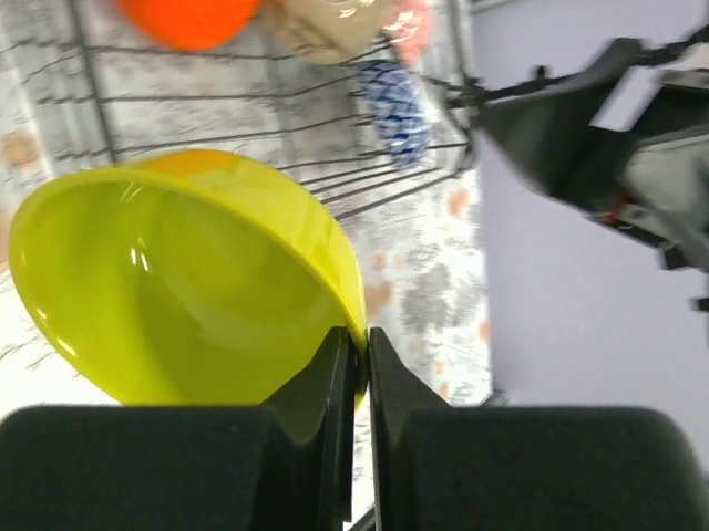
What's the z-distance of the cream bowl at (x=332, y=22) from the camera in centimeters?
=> 34.1 cm
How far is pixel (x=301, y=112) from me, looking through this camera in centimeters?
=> 46.1 cm
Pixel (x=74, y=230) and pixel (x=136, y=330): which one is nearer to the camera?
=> pixel (x=74, y=230)
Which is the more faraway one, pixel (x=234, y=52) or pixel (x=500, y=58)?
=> pixel (x=500, y=58)
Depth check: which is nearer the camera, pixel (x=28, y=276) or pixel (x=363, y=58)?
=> pixel (x=28, y=276)
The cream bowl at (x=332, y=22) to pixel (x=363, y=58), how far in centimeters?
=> 9.3 cm
